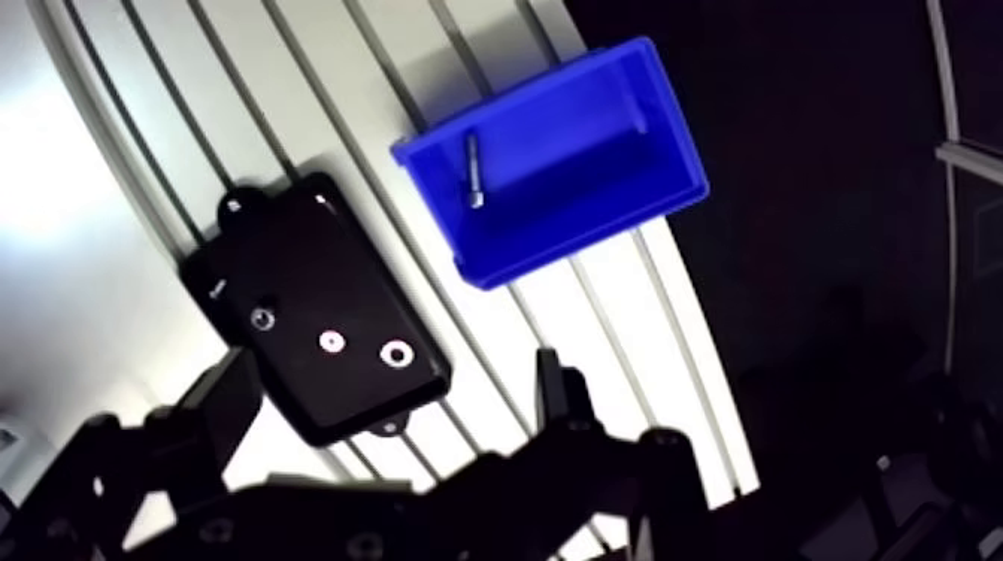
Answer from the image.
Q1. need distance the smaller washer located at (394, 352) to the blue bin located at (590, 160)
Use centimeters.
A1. 21.0 cm

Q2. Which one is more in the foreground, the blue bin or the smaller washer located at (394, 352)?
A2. the blue bin

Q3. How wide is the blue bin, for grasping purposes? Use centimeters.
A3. 10.2 cm

